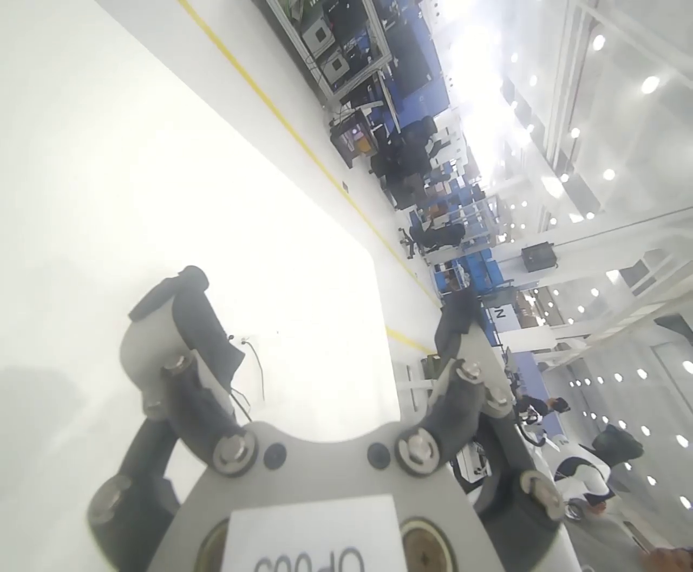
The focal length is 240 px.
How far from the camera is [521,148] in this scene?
5.24 metres

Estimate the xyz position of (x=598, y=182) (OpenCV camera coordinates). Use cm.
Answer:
(538.0, -205.3, 489.1)

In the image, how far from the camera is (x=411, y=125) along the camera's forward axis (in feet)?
11.57

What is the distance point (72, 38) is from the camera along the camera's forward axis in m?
0.28

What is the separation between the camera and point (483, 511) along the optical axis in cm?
6.7

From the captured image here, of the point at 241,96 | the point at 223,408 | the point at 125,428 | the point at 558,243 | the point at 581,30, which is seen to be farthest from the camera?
the point at 558,243

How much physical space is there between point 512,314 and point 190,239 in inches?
265.72

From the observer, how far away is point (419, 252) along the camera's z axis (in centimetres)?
544.5

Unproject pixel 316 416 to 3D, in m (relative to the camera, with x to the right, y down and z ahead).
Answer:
(-0.030, 0.236, 0.430)

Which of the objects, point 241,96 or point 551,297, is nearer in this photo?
point 241,96

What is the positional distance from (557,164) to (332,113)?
5273 mm

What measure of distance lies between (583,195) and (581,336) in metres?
3.08

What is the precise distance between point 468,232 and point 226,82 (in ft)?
16.54

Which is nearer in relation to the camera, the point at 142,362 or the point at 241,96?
the point at 142,362

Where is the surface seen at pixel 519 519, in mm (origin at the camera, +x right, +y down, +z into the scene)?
(47, 59, 61)

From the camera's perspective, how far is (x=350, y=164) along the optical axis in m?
3.16

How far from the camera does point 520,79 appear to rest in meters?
4.53

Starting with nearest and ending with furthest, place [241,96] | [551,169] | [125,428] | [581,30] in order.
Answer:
[125,428] → [241,96] → [581,30] → [551,169]

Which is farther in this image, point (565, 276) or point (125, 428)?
point (565, 276)

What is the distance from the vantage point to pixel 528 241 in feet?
16.30

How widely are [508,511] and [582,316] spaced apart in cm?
787.8

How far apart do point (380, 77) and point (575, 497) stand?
13.484ft

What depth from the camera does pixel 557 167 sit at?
520.6cm
